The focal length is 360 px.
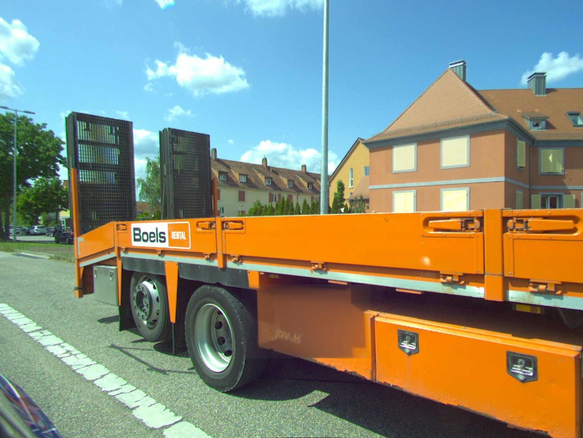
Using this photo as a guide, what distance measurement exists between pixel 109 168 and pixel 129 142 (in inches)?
21.3

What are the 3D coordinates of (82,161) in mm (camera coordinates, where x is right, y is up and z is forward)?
(-3282, 874, 5865)

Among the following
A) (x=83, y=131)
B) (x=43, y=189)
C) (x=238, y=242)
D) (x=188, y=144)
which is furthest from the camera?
(x=43, y=189)

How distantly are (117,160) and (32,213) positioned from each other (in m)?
82.7

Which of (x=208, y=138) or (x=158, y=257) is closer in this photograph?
(x=158, y=257)

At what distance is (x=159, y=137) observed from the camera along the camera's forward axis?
22.7 feet

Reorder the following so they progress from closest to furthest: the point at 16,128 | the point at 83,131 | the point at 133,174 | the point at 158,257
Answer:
the point at 158,257, the point at 83,131, the point at 133,174, the point at 16,128

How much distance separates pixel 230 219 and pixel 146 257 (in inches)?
64.8

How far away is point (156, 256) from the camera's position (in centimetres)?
402

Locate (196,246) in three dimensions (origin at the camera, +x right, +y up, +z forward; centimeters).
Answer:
(-85, -24, 329)

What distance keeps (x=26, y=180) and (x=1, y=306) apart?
3117 centimetres

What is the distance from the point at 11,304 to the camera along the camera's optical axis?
709cm

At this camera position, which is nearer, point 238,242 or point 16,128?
point 238,242

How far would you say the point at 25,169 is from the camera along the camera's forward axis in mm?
31753

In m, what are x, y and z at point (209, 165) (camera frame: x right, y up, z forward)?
(-1.65, 1.05, 7.42)

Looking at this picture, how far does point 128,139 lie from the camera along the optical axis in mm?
6260

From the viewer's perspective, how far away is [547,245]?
1464mm

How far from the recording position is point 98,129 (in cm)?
599

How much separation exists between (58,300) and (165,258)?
16.3 feet

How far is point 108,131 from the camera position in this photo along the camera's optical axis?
605cm

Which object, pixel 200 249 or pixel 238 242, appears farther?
pixel 200 249

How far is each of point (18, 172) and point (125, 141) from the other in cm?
3082

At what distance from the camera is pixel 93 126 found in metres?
5.97
